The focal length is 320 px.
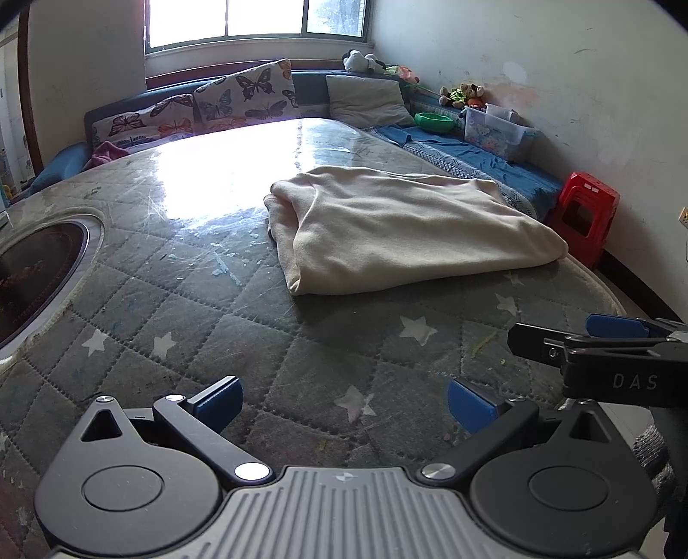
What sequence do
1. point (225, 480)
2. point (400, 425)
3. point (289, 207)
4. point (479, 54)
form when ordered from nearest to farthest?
point (225, 480) → point (400, 425) → point (289, 207) → point (479, 54)

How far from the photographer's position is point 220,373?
0.550ft

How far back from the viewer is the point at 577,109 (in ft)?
4.068

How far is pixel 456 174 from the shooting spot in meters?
1.390

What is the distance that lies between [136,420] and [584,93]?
7.142 feet

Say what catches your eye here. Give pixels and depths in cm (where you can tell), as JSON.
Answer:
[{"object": "cream garment", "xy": [399, 227], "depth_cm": 25.6}, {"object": "quilted star-pattern table cover", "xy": [193, 326], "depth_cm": 19.1}, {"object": "round recessed dark hob", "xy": [38, 275]}]

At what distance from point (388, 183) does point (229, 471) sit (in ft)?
0.977

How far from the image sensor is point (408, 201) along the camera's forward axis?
287 millimetres

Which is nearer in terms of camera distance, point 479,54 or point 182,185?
point 182,185

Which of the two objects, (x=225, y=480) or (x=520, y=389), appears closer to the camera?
(x=225, y=480)

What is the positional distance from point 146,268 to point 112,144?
1495mm

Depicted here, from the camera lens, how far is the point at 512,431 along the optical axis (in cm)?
7.2

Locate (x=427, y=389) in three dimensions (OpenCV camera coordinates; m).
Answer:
(0.045, 0.049, 0.172)

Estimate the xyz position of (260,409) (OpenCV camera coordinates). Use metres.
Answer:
(-0.044, 0.055, 0.155)

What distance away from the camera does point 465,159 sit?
1.494 meters

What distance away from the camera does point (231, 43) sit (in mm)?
1788

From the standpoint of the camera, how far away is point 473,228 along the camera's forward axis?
0.267 metres

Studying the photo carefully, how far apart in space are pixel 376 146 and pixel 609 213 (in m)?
1.437
